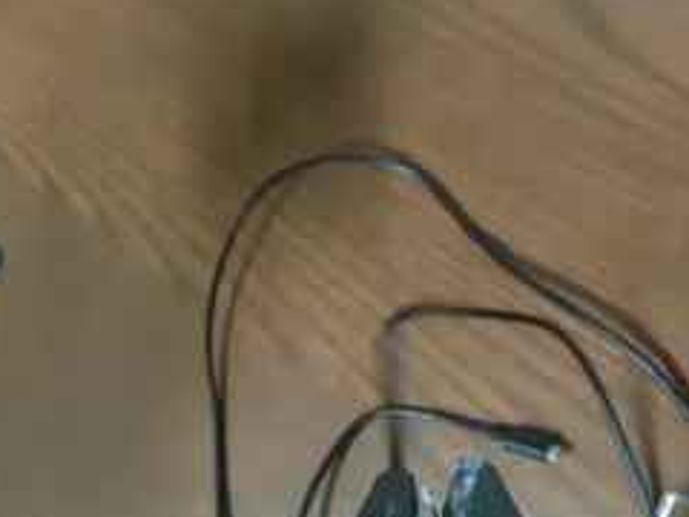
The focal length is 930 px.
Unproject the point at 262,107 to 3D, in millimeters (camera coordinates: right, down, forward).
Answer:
(-47, -90, 557)

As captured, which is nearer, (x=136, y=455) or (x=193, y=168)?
(x=136, y=455)

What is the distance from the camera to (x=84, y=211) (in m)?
0.60

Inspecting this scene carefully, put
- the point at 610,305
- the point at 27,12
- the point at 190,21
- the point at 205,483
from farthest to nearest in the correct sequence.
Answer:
the point at 27,12
the point at 190,21
the point at 205,483
the point at 610,305

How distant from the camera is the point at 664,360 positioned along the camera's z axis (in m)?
0.41

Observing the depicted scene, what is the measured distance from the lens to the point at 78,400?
0.56m

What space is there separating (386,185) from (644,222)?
141 mm

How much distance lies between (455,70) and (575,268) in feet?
0.44

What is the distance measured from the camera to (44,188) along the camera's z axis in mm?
626

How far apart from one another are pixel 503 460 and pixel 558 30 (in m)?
0.22

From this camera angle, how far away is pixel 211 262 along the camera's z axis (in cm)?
54.3

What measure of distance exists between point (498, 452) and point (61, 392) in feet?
0.90

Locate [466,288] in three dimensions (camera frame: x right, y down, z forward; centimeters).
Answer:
(6.1, 1.5, 46.2)

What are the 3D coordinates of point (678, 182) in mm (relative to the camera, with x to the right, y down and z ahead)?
(157, -36, 425)

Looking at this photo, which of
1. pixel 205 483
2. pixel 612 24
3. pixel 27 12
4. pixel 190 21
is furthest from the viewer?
pixel 27 12

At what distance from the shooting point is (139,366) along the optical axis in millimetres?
548

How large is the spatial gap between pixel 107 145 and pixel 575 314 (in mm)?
330

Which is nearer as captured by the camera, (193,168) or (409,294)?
(409,294)

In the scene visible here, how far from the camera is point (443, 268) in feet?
1.55

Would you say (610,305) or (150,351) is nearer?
(610,305)

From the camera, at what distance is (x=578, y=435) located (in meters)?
0.42

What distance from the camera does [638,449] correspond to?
1.320 ft

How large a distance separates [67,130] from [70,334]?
0.464ft
